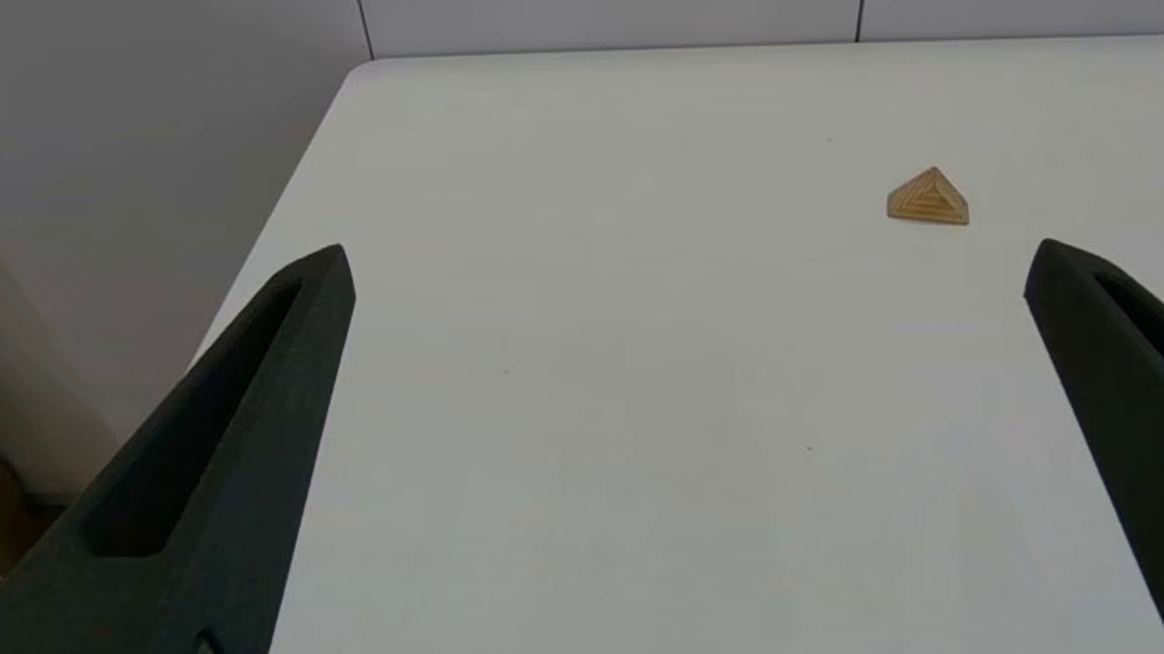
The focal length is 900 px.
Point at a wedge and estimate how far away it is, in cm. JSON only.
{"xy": [929, 197], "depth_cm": 53.8}
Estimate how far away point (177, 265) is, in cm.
89.7
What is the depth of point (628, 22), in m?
0.711
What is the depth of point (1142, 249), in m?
0.518
